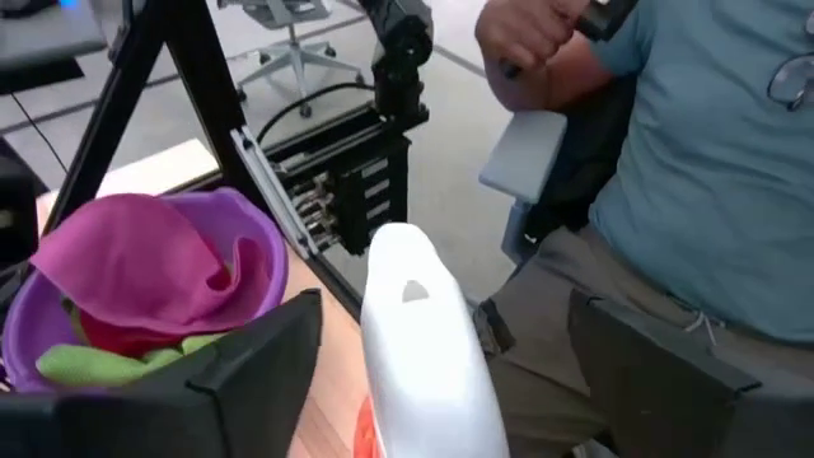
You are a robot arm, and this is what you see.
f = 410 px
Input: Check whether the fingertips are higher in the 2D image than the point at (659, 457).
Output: yes
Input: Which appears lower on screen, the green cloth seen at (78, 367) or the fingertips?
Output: the green cloth seen at (78, 367)
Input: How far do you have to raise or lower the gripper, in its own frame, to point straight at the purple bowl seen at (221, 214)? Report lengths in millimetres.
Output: down 37 mm
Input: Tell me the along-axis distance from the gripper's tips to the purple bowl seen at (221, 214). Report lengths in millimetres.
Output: 199 mm
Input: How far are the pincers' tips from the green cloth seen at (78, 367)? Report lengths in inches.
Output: 9.2 in
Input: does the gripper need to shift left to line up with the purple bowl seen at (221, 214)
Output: yes
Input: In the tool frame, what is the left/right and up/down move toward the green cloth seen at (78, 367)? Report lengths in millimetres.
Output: left 195 mm, down 92 mm
